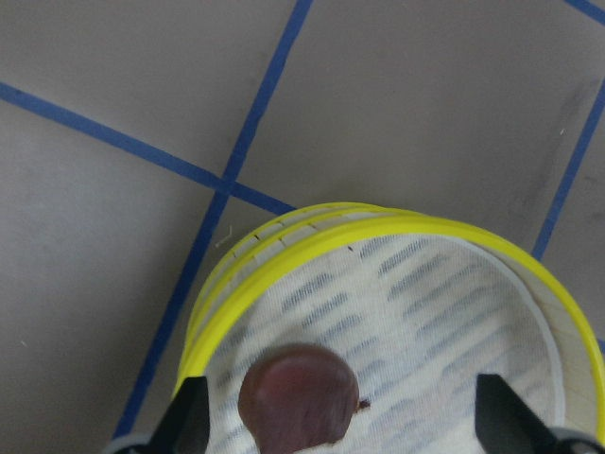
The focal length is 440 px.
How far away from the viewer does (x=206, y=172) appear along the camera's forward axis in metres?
0.302

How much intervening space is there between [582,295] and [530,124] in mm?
149

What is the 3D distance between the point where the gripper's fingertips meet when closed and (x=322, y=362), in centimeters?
5.1

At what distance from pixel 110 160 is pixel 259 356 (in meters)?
0.167

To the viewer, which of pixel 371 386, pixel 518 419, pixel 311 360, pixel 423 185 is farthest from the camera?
pixel 423 185

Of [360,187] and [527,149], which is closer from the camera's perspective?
[360,187]

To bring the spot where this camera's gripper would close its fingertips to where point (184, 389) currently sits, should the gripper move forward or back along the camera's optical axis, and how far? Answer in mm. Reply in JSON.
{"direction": "back", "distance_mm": 26}

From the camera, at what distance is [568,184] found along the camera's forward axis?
0.351m

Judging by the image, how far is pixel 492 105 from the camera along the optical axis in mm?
334

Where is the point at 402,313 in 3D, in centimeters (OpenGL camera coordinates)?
(5.3, -4.8, -24.1)

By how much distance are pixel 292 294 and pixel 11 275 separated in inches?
7.65

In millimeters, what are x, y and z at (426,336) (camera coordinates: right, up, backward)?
(67, -62, -245)

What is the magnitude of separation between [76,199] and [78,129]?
0.046m

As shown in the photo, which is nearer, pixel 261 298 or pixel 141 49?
pixel 261 298

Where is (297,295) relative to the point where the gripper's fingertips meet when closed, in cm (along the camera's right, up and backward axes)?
(-1.7, 2.2, -7.0)

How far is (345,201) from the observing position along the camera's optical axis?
12.59 inches

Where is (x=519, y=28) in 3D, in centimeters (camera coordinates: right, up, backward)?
(16.3, 15.1, -33.3)

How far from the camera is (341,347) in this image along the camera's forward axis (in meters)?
0.237

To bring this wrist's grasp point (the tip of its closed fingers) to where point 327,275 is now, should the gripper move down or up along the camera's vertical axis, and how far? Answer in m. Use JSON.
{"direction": "up", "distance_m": 0.032}

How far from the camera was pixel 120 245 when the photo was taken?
29.6cm

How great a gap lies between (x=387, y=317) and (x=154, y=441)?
0.503 ft

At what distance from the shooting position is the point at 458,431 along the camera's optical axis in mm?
252

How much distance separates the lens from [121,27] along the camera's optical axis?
0.285 meters

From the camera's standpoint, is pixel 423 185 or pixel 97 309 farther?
pixel 423 185

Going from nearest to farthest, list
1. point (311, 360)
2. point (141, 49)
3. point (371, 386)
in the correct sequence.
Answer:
point (311, 360) → point (371, 386) → point (141, 49)

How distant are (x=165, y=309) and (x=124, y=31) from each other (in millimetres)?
187

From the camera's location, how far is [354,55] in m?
0.313
